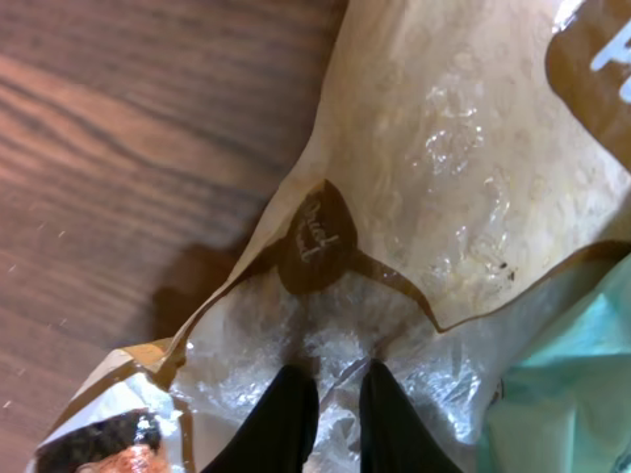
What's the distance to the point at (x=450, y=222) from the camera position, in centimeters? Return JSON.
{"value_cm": 9.0}

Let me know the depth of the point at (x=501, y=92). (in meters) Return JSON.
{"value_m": 0.085}

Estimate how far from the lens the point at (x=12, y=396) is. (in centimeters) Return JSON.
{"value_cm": 15.5}

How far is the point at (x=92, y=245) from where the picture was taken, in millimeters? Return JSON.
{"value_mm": 126}

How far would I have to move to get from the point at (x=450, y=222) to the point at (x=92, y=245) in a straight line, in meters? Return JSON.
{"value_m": 0.101}

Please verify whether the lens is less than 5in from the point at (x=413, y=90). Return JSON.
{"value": true}

